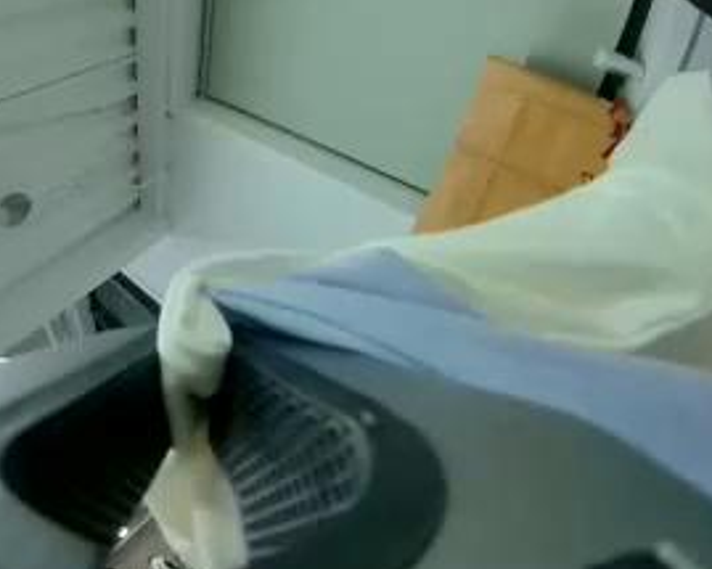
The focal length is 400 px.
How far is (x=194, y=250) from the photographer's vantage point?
101.15 inches

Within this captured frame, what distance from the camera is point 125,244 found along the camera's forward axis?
2276 millimetres

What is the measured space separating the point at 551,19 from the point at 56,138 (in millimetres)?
2228

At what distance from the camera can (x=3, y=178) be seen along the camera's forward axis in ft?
4.266

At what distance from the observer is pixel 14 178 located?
4.447 feet

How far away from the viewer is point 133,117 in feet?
6.206

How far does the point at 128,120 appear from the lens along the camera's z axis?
1868 mm

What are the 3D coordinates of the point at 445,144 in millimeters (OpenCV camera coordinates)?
(408, -569, 1713)

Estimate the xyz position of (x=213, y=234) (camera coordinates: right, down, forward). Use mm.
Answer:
(-872, -284, 2400)

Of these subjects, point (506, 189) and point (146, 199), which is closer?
point (506, 189)

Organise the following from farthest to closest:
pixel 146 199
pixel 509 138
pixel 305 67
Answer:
1. pixel 146 199
2. pixel 305 67
3. pixel 509 138

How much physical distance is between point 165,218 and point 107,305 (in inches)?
96.37

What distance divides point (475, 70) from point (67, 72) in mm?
1818

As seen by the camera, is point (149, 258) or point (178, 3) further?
point (149, 258)

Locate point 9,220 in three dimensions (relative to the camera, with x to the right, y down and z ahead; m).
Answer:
(-1.307, -0.145, 1.151)

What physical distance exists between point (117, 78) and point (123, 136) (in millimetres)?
384

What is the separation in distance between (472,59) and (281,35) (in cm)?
86.4

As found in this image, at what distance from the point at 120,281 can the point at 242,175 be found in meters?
2.327

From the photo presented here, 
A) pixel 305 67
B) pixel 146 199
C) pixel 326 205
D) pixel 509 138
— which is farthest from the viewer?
pixel 146 199

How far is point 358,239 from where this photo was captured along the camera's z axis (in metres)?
1.998

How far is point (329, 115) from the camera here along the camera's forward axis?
1.797 m

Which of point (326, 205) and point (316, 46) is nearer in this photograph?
point (316, 46)

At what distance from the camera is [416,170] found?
6.041 feet
